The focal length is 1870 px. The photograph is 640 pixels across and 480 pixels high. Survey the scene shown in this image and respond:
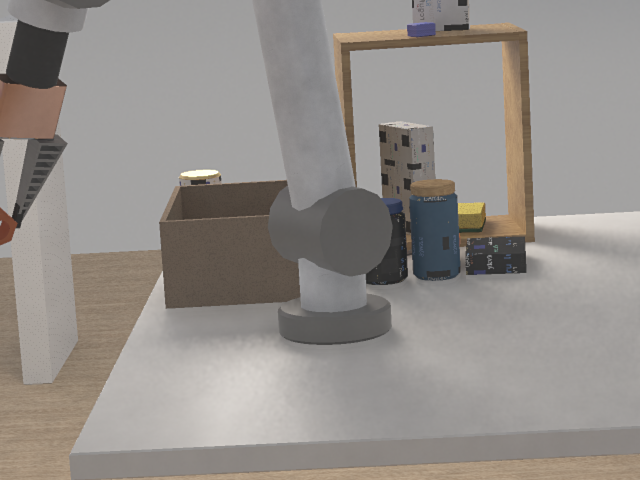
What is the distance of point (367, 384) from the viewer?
2112mm

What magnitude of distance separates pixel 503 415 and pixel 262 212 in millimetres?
928

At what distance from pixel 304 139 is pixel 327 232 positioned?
11.6 cm

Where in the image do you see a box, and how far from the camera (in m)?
(495,255), 2.637 m

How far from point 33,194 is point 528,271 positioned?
2.738 ft

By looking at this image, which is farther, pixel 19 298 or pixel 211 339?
pixel 19 298

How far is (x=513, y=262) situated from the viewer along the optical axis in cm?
263.7

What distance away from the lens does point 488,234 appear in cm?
286.4

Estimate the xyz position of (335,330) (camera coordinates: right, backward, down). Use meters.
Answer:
(0.019, -2.292, 0.111)

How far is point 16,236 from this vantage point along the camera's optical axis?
5452mm

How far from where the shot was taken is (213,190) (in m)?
2.812

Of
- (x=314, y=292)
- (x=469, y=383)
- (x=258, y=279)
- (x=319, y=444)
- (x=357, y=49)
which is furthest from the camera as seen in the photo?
(x=357, y=49)

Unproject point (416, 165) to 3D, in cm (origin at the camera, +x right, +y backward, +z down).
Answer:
(14.7, -286.0, -11.4)

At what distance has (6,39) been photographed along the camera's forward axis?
5.342 metres

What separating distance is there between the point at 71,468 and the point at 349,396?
1.079ft

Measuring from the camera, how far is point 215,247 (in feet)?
8.303

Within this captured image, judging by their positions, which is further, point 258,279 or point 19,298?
point 19,298

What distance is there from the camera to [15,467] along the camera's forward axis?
4753 millimetres
